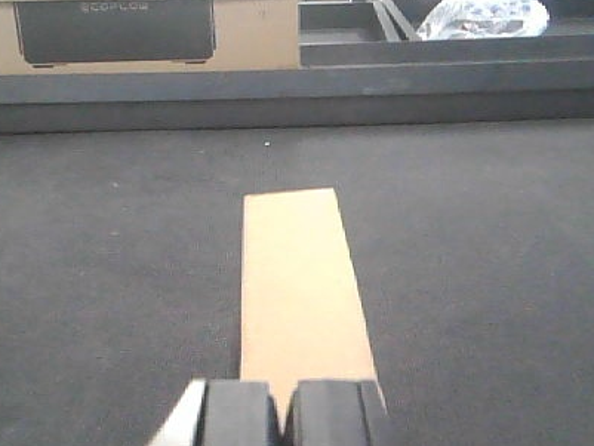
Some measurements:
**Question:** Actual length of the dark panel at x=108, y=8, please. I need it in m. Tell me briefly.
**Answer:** About 0.242 meters.

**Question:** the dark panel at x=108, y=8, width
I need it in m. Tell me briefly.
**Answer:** Roughly 0.073 meters.

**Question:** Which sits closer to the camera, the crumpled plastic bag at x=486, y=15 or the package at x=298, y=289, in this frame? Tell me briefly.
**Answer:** Looks like the package.

